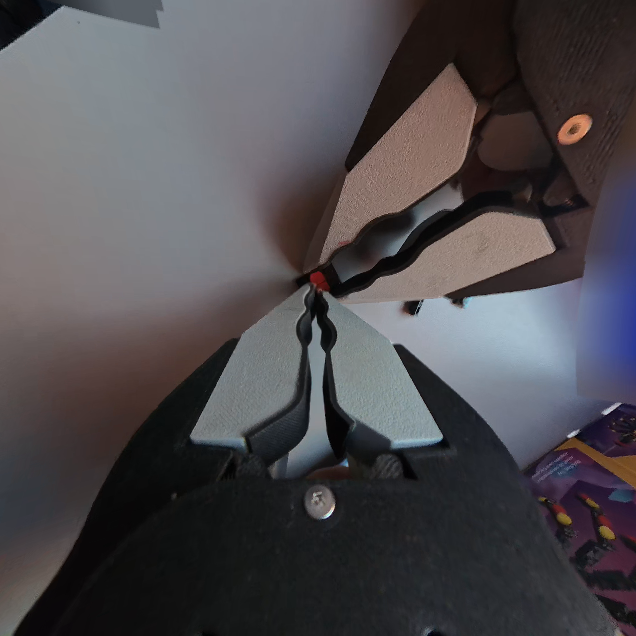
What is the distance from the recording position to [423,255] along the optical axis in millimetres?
108

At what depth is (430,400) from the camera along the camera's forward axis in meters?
0.075

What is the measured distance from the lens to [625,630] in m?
0.117

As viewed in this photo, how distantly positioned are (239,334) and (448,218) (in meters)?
0.124

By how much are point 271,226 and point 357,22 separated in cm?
11.3

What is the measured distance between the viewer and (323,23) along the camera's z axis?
137 millimetres

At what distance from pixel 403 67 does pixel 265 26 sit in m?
0.110

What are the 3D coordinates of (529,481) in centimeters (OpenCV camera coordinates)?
(14.7, 11.4, 18.5)

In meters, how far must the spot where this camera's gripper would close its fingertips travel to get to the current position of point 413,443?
0.102

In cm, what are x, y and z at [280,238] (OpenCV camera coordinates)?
(-2.2, -4.6, 15.4)

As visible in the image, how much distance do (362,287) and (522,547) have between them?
100mm

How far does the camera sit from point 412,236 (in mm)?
143

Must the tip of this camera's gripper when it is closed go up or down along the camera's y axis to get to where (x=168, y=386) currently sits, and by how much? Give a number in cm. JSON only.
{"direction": "down", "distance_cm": 5.6}

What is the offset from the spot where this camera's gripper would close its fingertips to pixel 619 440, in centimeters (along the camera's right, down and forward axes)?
(19.5, 9.3, 2.0)

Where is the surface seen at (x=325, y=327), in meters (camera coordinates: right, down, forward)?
(0.003, 0.004, 0.109)

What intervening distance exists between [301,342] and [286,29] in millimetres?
162

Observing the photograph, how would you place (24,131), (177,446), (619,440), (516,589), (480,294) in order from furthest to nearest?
(619,440) → (24,131) → (480,294) → (177,446) → (516,589)

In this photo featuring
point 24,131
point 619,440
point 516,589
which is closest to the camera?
point 516,589

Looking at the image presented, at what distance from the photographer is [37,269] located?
146mm

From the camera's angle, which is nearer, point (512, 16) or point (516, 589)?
point (516, 589)

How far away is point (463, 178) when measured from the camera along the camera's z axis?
0.121m

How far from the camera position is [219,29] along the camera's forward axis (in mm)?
134

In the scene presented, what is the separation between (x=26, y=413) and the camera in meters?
0.158

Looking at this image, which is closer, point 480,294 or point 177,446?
point 177,446

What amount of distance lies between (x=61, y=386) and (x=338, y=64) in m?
0.238

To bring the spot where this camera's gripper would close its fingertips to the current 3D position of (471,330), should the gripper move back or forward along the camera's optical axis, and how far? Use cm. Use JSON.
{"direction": "forward", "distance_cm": 2.1}

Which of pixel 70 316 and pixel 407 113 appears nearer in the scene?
pixel 407 113
